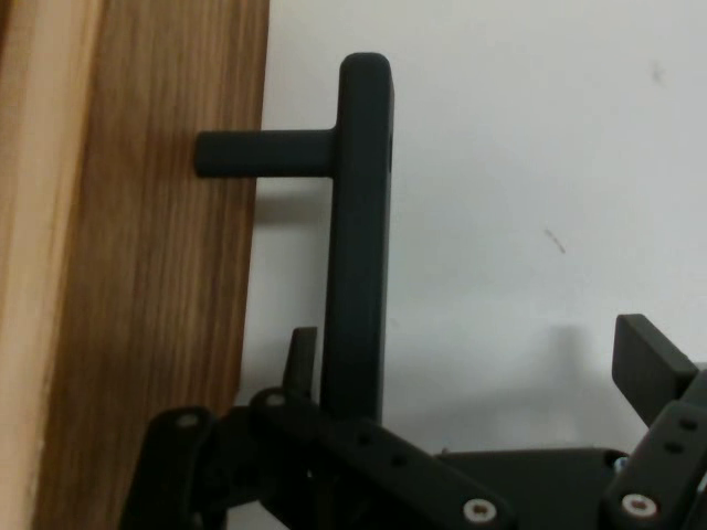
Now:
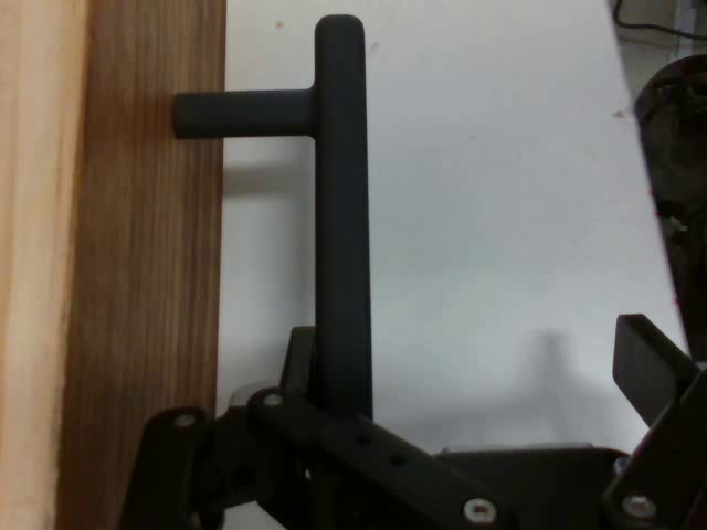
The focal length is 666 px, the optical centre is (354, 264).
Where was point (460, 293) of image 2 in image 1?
out of view
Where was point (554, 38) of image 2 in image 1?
out of view
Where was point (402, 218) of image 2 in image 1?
out of view
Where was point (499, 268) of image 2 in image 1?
out of view
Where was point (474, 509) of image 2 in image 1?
on the gripper
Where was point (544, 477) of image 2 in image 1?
on the gripper
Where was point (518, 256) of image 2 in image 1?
out of view
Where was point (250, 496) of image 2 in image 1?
on the gripper
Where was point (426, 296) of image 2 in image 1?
out of view
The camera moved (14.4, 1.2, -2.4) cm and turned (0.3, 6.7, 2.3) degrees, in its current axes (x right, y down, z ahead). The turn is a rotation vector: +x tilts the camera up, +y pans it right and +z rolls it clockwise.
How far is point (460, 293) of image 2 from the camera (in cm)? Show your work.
Match in image 1: out of view, so can't triangulate
Depth ≈ 22.1 cm
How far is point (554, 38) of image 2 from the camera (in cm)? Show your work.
Match in image 1: out of view, so can't triangulate
Depth ≈ 24.5 cm
